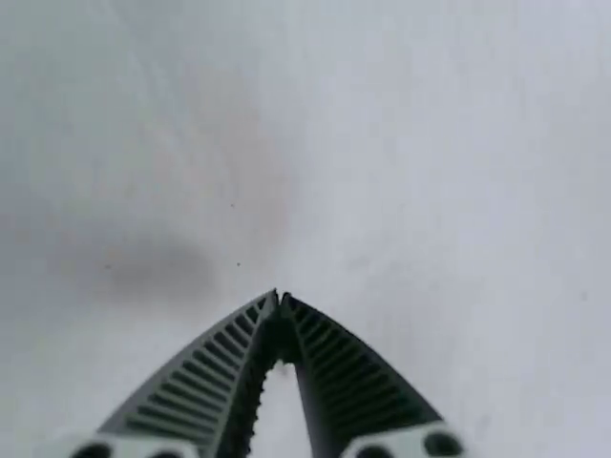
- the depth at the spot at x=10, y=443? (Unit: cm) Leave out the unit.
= 11.0
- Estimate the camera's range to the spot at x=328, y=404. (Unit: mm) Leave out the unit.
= 88
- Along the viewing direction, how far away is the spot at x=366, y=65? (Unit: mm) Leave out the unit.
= 156
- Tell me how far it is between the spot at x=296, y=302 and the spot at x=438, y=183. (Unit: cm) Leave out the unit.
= 8.3
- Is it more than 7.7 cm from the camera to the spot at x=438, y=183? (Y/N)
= Y
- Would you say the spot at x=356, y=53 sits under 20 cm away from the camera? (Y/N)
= Y
